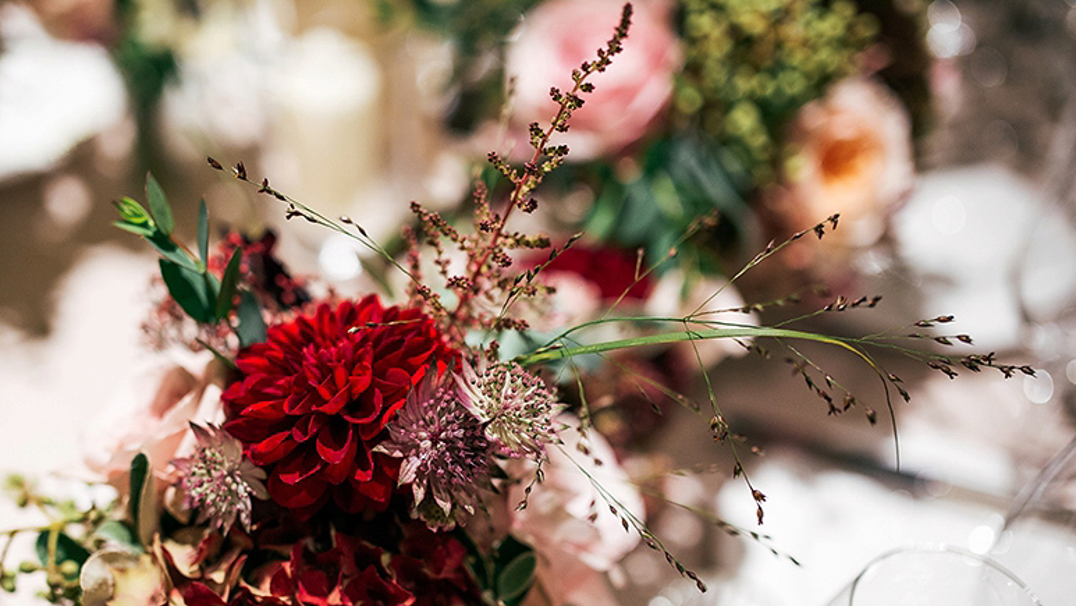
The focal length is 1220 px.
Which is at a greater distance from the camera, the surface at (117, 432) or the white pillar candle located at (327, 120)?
white pillar candle located at (327, 120)

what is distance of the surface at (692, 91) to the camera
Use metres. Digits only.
0.597

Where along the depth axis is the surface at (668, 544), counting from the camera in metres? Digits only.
0.589

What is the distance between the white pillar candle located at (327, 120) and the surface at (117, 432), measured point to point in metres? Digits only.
0.349

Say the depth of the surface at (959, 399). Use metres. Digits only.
0.635

